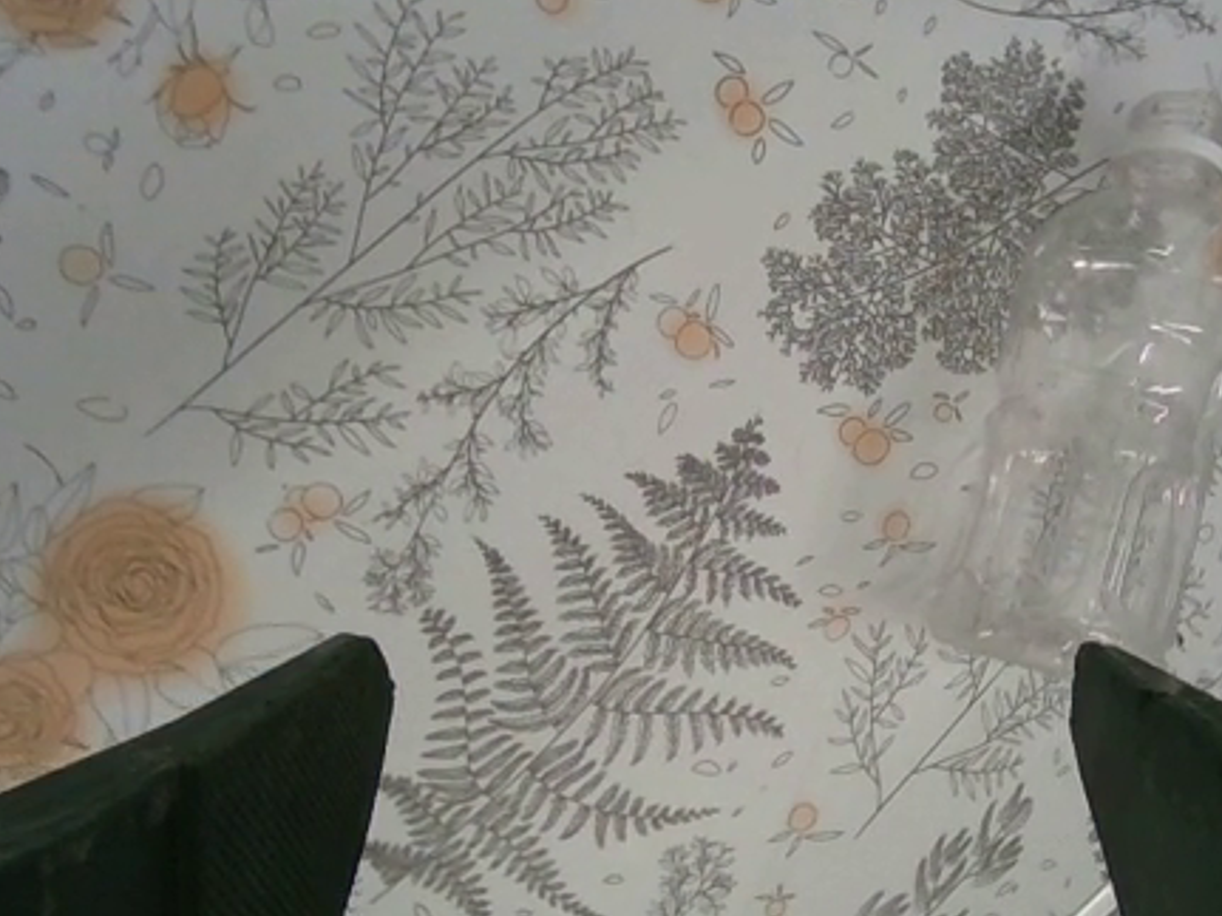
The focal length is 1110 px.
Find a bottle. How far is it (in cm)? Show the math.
Pixel: (1138, 293)
Opposite edges: (1041, 666), (1195, 93)
Apparent size = √((1195 - 1041)² + (666 - 93)²) = 593 px
Actual size ≈ 16.7 cm
Distance from the camera = focal length × actual size / apparent size = 1110 × 16.7 / 593 = 31.3 cm
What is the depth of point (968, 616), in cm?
33.1
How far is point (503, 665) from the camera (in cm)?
29.6
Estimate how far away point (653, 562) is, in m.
0.304
